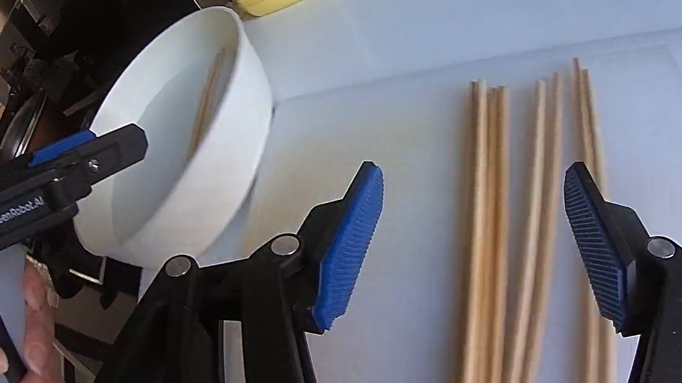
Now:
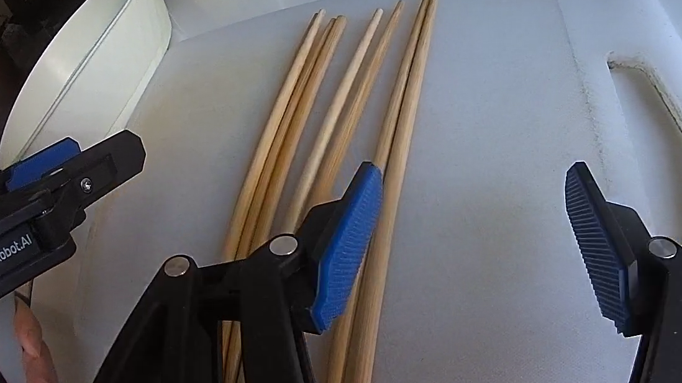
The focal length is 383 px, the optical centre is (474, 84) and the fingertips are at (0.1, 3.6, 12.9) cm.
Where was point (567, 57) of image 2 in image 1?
out of view
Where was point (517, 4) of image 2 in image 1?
[650, 74]
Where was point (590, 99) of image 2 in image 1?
out of view
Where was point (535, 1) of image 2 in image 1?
[662, 71]
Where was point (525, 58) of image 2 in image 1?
[670, 125]
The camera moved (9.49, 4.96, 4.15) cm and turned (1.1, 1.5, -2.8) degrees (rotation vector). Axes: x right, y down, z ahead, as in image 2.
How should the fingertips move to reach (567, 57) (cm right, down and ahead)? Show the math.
Match in image 1: out of view, so can't triangulate
Estimated depth ≈ 18.4 cm
Right of the camera = (x - centre x) × depth / focal length = (567 - 474) × 18.4 / 383 = 4.5 cm
Down from the camera = (y - centre y) × depth / focal length = (57 - 84) × 18.4 / 383 = -1.3 cm
From the fingertips = (right, down, depth) - fingertips = (4.5, -1.3, 18.4) - (0.1, 3.6, 12.9) = (4.4, -4.9, 5.5) cm
Between the fingers? no
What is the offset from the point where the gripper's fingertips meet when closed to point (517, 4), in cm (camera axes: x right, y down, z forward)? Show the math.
Match in image 1: (650, 74)
Lens distortion: too large to triangulate
Estimated depth ≈ 21.6 cm
Right of the camera = (x - centre x) × depth / focal length = (517 - 474) × 21.6 / 383 = 2.4 cm
Down from the camera = (y - centre y) × depth / focal length = (4 - 84) × 21.6 / 383 = -4.5 cm
From the fingertips = (right, down, depth) - fingertips = (2.4, -4.5, 21.6) - (0.1, 3.6, 12.9) = (2.3, -8.1, 8.7) cm
Between the fingers? no
